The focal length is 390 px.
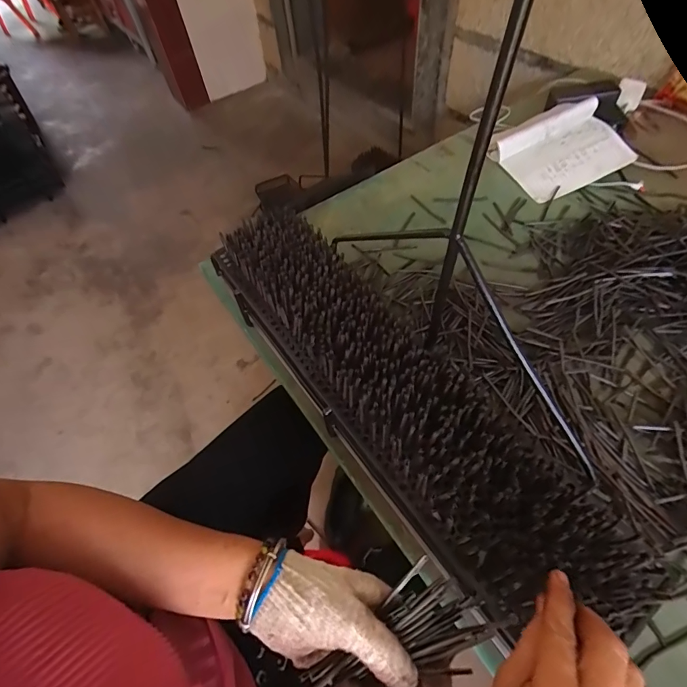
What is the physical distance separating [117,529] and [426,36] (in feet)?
5.545

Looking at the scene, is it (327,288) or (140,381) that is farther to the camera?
(140,381)

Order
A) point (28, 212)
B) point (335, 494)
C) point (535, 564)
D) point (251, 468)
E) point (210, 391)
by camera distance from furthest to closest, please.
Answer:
point (28, 212), point (210, 391), point (335, 494), point (251, 468), point (535, 564)

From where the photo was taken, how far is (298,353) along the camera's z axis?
0.465m

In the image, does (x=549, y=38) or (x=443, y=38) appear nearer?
(x=549, y=38)

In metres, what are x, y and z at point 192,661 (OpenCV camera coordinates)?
(-0.130, 0.273, 0.333)

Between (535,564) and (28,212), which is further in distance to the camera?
(28,212)

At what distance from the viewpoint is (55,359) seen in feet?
4.796

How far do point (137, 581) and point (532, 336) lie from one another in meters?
0.523

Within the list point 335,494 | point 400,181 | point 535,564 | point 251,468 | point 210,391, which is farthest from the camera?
point 210,391

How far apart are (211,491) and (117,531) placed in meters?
0.386

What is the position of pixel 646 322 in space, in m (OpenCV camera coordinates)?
(0.424, -0.030, 0.543)

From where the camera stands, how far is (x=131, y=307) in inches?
60.34

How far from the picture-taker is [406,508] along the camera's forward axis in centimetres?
35.8

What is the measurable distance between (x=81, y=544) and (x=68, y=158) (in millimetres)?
2748

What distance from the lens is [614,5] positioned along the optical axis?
2.975 feet

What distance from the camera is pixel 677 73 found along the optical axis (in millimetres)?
845

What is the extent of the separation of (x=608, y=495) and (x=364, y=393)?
28.0 centimetres

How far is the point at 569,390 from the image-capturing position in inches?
19.10

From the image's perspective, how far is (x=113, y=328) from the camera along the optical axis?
149.5 cm

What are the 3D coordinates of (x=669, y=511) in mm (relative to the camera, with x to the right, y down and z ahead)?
(341, 176, 406)

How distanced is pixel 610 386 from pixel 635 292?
0.167 meters

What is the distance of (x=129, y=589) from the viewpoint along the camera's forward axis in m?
0.286
